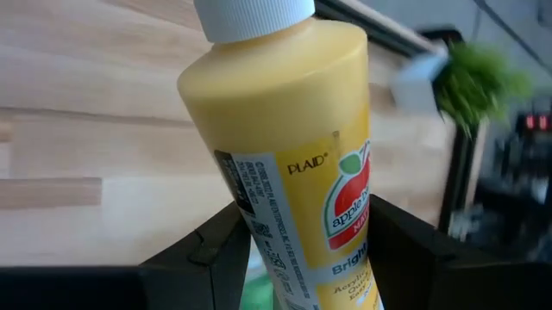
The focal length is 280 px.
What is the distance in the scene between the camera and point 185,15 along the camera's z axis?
24.3 cm

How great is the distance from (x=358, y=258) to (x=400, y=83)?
386 mm

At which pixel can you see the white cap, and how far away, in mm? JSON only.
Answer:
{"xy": [254, 16], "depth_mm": 57}

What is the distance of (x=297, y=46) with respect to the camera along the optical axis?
60 millimetres

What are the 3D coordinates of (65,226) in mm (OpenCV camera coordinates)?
(-165, 53, 214)

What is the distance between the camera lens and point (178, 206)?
26.5 centimetres

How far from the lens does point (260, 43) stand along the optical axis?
63 mm

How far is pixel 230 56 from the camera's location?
64 millimetres

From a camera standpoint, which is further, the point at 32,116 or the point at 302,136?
the point at 32,116

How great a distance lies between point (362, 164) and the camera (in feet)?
0.243

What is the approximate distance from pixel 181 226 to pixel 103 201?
72 millimetres

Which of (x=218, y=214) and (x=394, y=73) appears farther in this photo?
(x=394, y=73)

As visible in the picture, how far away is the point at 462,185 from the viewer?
629mm

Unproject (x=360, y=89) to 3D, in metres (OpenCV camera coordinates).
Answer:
(0.019, -0.016, 0.064)

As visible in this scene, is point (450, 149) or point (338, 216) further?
point (450, 149)

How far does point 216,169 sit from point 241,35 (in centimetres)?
23.4

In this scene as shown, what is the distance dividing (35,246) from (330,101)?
0.254m

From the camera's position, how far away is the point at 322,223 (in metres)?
0.075
